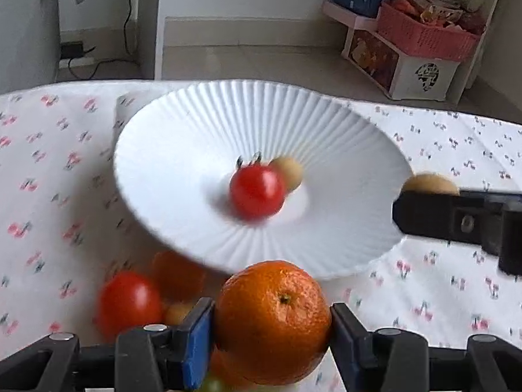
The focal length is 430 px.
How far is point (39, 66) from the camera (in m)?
0.705
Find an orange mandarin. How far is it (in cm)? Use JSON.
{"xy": [274, 320], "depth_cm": 12.7}
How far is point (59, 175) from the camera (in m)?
0.308
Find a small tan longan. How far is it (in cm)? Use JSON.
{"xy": [288, 170], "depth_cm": 31.4}
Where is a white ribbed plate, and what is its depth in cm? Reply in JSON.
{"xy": [181, 138], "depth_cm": 32.1}
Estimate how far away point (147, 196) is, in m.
0.258
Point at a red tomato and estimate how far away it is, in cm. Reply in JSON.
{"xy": [256, 192], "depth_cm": 28.7}
